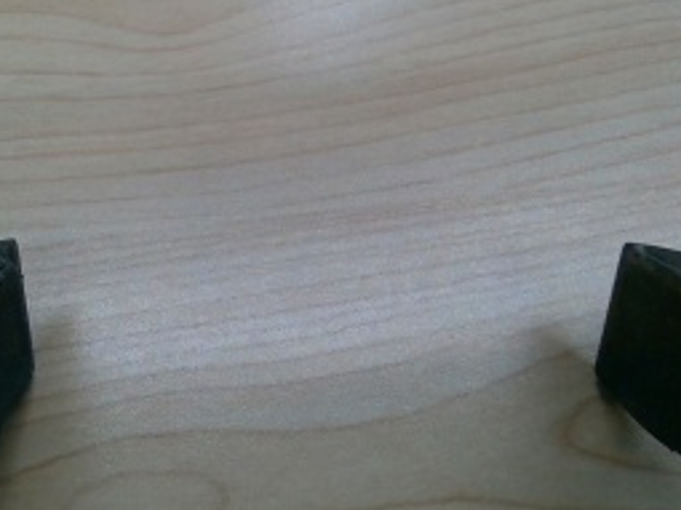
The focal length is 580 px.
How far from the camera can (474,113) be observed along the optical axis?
0.165 m

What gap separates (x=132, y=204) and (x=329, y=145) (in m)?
0.054

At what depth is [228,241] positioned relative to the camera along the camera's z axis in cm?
14.1

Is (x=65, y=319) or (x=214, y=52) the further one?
(x=214, y=52)

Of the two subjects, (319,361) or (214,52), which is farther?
(214,52)

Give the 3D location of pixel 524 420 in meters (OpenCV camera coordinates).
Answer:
(0.039, 0.036, 0.132)

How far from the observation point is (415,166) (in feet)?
0.512

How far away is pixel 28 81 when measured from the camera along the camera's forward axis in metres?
0.154

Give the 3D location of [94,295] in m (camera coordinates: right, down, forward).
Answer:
(-0.058, 0.010, 0.131)

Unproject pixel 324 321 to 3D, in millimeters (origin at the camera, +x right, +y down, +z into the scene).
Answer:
(-4, 15, 135)

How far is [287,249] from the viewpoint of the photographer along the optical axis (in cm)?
14.2

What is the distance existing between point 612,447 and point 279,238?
0.086 metres

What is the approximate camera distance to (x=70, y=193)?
0.462 ft

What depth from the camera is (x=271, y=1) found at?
0.175 meters

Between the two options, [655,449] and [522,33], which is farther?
[522,33]

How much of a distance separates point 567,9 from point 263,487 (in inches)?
6.40

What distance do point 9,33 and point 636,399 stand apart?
0.181m

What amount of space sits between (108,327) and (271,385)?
0.132ft

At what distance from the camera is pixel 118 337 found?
12.8cm

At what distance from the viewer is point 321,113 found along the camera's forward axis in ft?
0.524

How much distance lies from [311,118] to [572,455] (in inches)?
4.00
